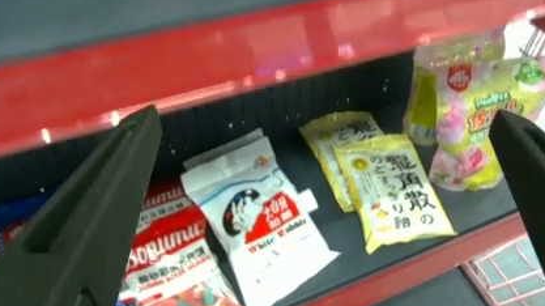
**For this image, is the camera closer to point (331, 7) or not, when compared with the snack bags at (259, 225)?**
yep

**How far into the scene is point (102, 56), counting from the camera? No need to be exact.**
Approximately 9 inches.

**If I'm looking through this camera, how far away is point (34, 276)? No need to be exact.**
The depth is 3 inches.

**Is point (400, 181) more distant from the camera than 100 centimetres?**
nope

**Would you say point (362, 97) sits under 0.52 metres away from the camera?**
nope

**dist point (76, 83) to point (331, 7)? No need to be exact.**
Looks like 6 inches.

